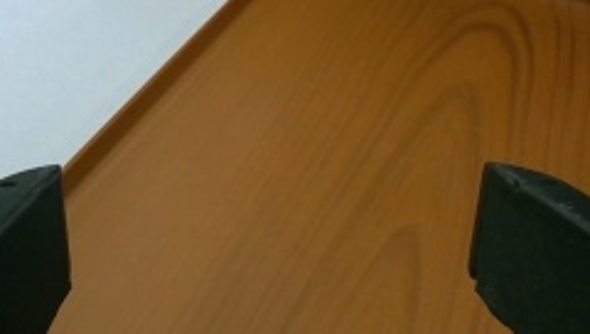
Quick one: depth of point (588, 276) in cm? Answer in JSON.
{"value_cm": 7.8}

Compute the depth of the white sheet near (13, 18) in camera coordinates. (in cm) Answer in JSON.
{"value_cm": 33.2}

Determine the distance from the tray near (394, 165) to the white sheet near (13, 18). (in cm) Answer in JSON.
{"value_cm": 26.2}

Less than 5 cm between the lens and point (480, 249)? Answer in JSON.
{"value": false}

